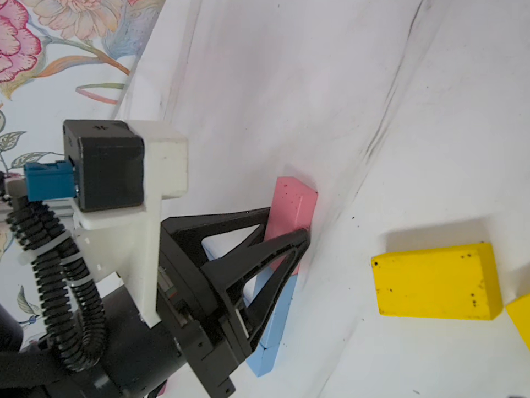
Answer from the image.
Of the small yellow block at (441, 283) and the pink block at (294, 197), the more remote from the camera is the pink block.
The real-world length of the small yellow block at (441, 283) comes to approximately 6.1 cm.
